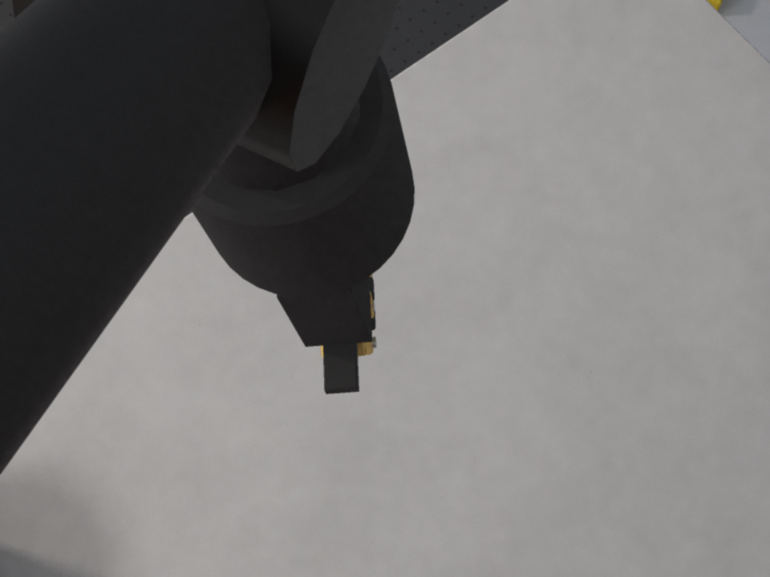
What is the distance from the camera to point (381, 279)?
82.0 centimetres

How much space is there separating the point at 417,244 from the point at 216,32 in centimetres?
53.7

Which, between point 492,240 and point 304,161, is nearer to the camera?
point 304,161

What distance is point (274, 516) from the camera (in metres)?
0.765

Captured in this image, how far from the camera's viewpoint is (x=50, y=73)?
10.22 inches

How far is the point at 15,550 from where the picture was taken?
0.752m

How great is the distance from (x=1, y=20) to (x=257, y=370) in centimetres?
123.4

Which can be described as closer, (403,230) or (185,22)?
(185,22)

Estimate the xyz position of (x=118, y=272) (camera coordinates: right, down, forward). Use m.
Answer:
(-0.047, -0.003, 0.255)

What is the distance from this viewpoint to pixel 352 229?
0.431 m

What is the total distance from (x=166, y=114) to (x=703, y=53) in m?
0.668

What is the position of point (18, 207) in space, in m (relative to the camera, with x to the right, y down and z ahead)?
(-0.060, -0.013, 0.233)

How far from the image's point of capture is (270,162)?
1.286 ft

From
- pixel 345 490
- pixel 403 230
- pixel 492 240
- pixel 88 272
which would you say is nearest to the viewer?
pixel 88 272

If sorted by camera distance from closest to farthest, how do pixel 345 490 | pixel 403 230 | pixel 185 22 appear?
pixel 185 22
pixel 403 230
pixel 345 490

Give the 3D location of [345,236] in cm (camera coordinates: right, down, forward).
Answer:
(-1.2, -1.6, 43.2)

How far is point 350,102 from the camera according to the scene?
14.65 inches

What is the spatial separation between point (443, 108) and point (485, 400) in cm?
18.6

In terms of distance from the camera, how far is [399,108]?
0.864m

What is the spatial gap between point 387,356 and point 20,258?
579 mm

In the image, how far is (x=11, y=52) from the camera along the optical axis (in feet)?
0.868

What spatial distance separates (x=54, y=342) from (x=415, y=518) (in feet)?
1.803
